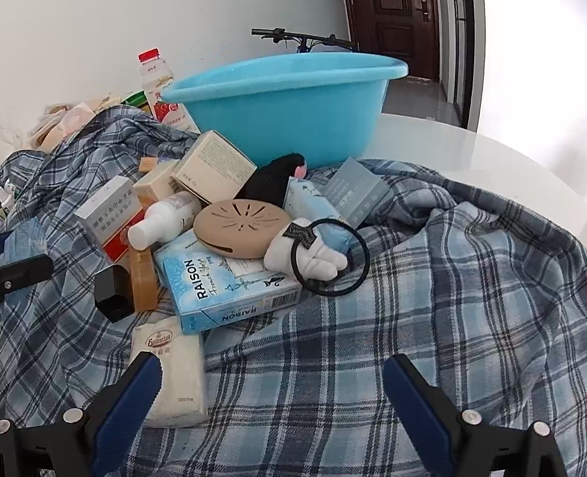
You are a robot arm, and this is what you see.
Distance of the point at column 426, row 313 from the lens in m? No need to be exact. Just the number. 0.18
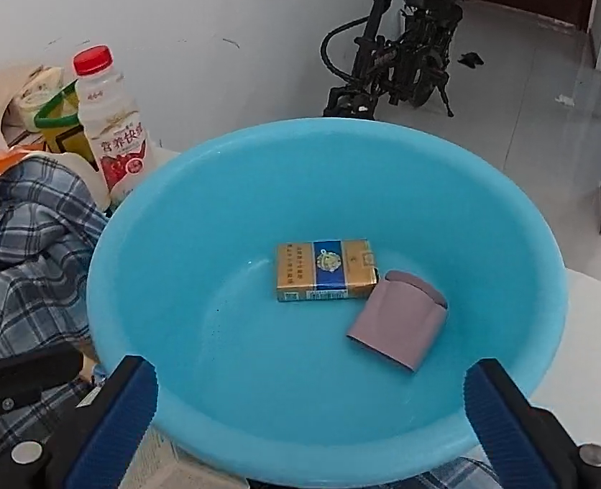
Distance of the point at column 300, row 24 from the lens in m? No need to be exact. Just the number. 1.48
